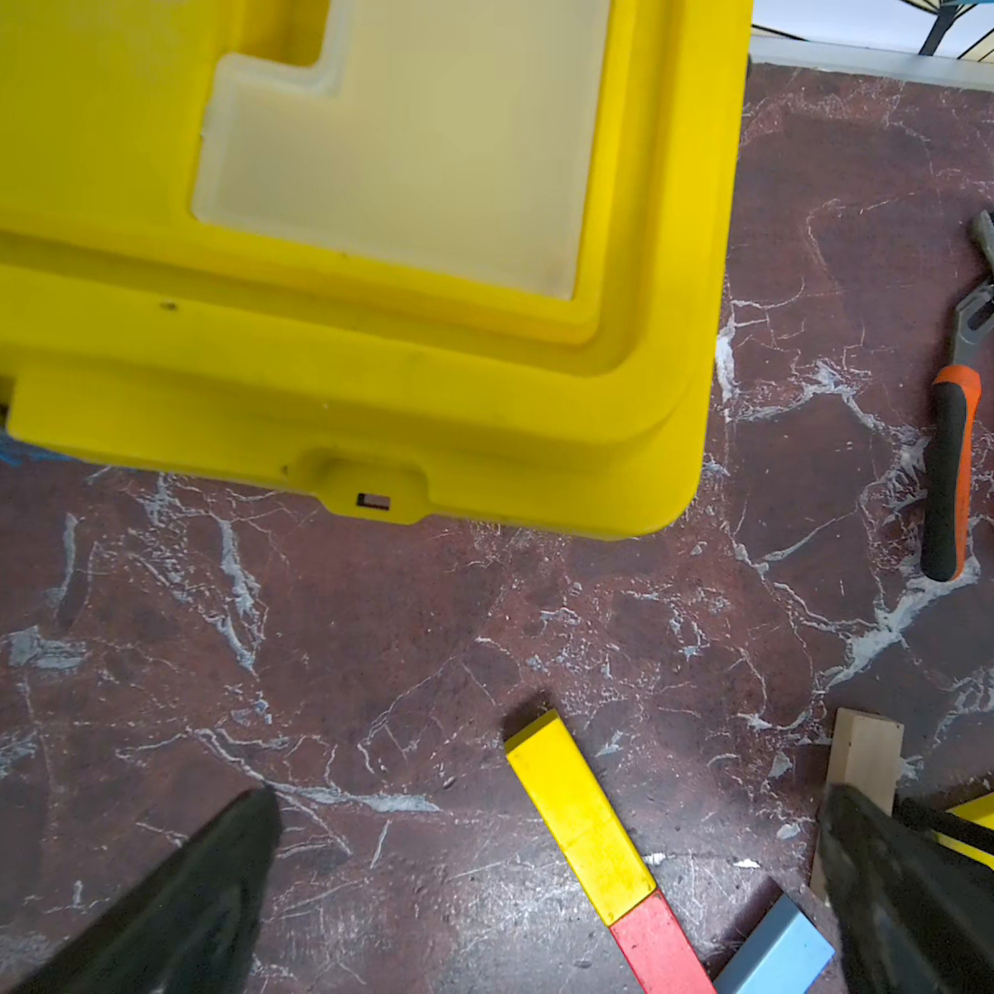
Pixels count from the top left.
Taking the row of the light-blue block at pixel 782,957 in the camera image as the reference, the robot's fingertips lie above it.
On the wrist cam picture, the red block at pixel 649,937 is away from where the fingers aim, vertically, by 20.5 cm down.
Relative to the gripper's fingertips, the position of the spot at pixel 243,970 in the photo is lower.
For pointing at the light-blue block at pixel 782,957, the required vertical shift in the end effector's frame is down.
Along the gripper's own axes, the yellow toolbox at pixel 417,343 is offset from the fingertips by 2.3 cm left, 6.5 cm up and 3.9 cm forward.
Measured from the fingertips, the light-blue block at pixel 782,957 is 26.6 cm away.
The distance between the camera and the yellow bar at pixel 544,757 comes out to 26.0 cm.
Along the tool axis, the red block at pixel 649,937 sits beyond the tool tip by 8.4 cm.
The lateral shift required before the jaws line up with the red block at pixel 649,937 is 4.9 cm right.
